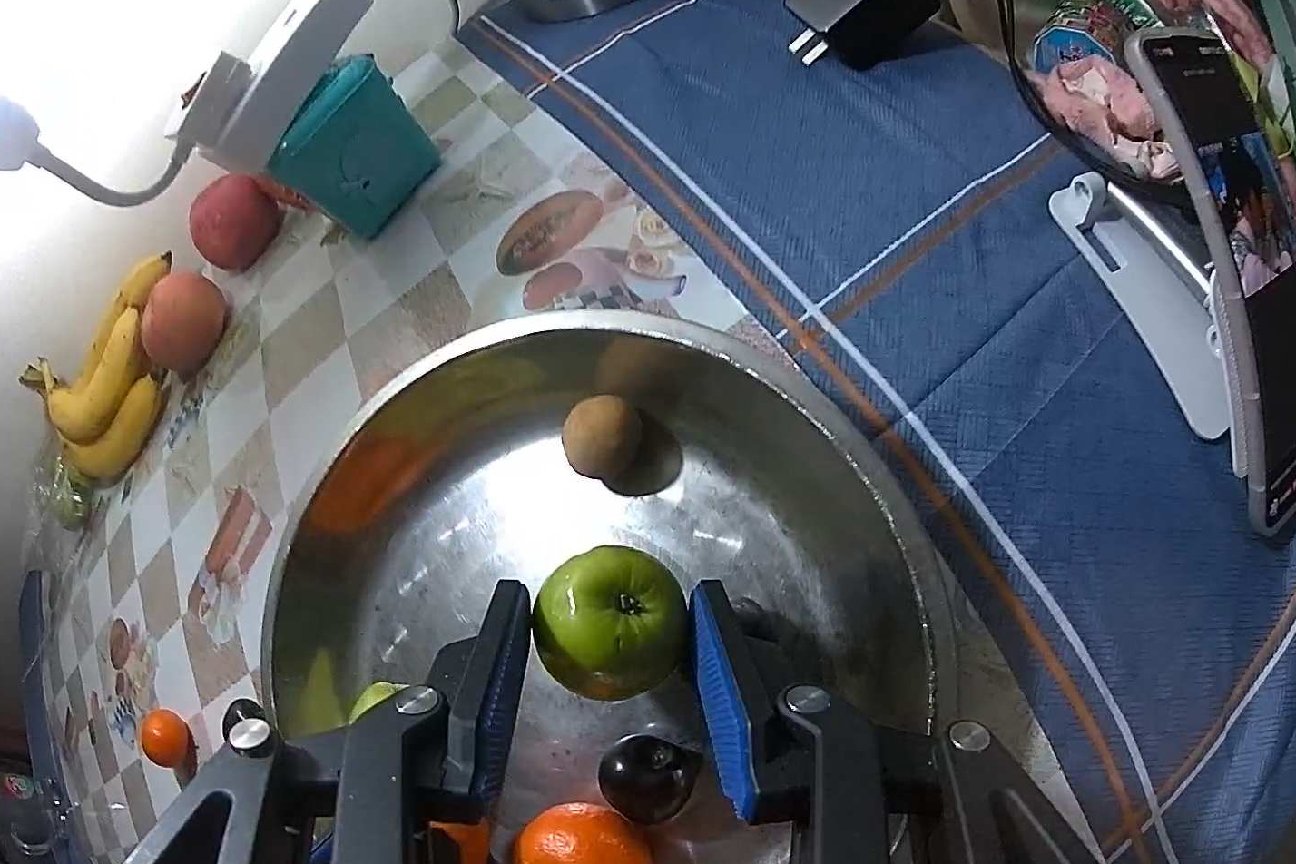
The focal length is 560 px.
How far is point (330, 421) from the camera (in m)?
0.248
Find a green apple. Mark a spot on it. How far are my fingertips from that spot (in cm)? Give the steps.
Where the fingertips would meet: pixel (607, 606), depth ≈ 12.9 cm
Green apple: pixel (612, 622), depth ≈ 11.1 cm
Ahead = object depth − fingertip depth = 11.1 − 12.9 = -1.8 cm
Right of the fingertips ≈ 0.1 cm
Down from the fingertips ≈ -0.2 cm
Total distance = √(ahead² + right² + down²) = √((-1.8)² + 0.1² + (-0.2)²) = 1.8 cm
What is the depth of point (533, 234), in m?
0.236
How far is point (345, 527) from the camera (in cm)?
20.3
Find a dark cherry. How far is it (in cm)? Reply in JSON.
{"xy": [648, 779], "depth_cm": 13.3}
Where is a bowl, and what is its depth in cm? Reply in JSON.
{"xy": [803, 495], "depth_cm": 15.0}
